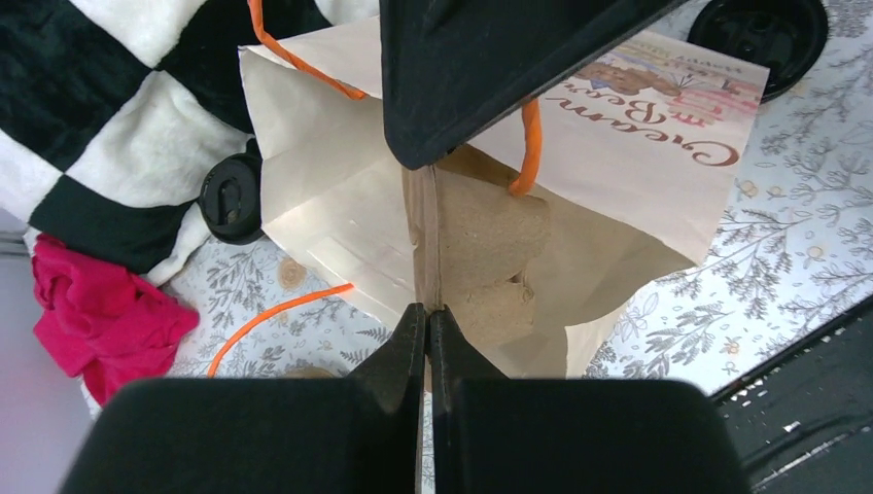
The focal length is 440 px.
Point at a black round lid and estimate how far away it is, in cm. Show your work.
Location: (229, 201)
Endpoints: (228, 158), (232, 243)
Size in the image = √((232 - 228)² + (243 - 158)²) = 85 px
Real size ≈ 8.1 cm
Depth = focal length × real size / size in the image = 440 × 8.1 / 85 = 41.9 cm
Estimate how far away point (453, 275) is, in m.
0.150
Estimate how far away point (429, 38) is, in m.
0.091
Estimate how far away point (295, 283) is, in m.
0.506
